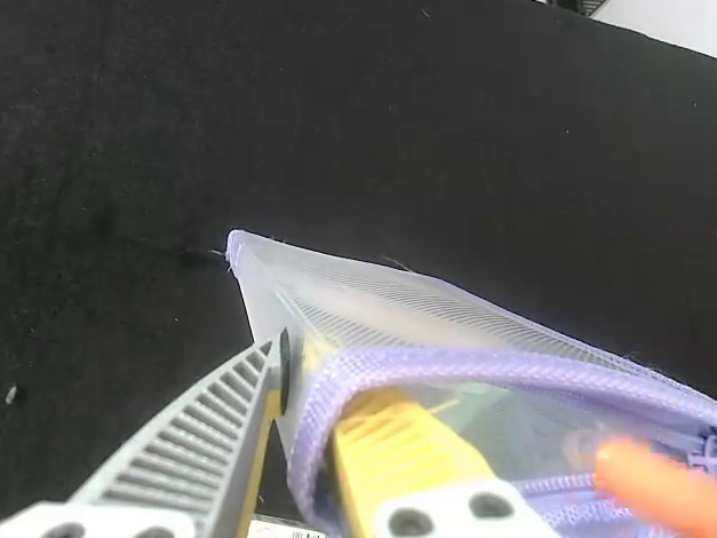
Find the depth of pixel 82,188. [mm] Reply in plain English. The depth is 284 millimeters.
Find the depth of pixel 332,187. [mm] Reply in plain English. The depth is 325 millimeters.
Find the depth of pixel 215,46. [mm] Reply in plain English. The depth is 326 millimeters.
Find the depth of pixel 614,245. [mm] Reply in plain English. The depth is 369 millimeters.
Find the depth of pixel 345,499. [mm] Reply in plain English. The depth is 89 millimeters.
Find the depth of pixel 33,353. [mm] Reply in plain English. The depth is 258 millimeters.
